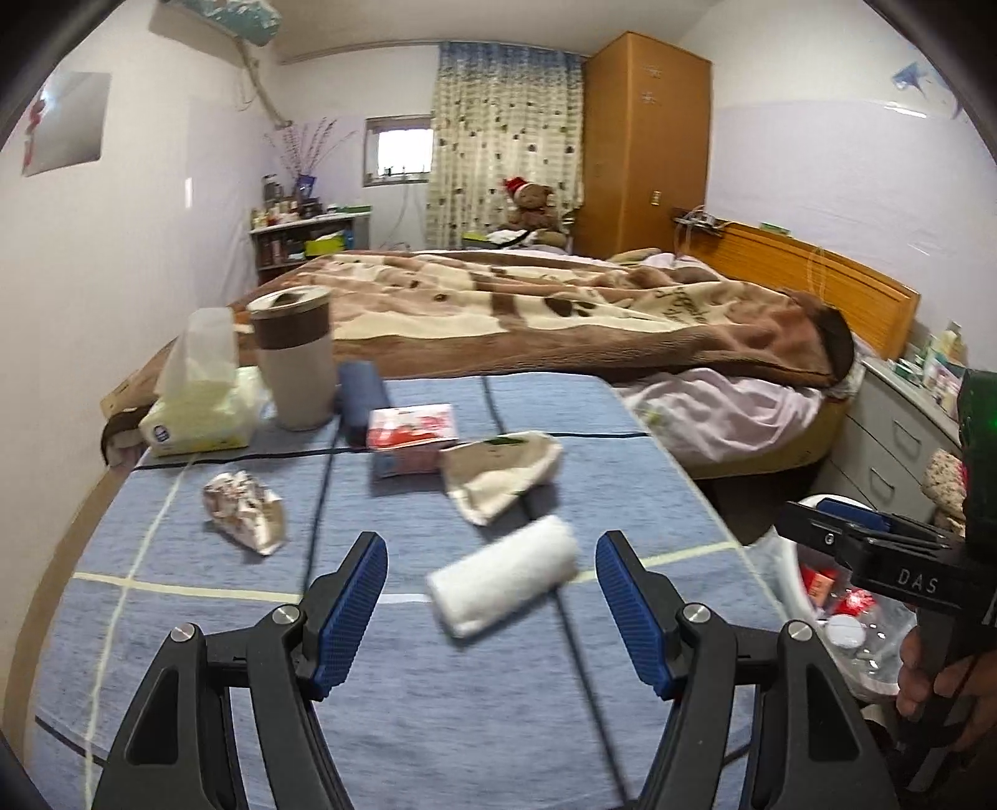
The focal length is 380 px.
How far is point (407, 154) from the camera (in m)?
2.07
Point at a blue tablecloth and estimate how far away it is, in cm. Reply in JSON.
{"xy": [436, 686], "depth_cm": 17.4}
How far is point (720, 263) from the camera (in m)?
1.54
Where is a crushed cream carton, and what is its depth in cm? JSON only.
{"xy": [498, 477], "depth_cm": 29.7}
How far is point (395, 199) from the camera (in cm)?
220.7
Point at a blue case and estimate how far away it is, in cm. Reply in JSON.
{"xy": [361, 393], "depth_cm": 38.1}
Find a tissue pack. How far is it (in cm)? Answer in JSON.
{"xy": [193, 405], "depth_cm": 29.5}
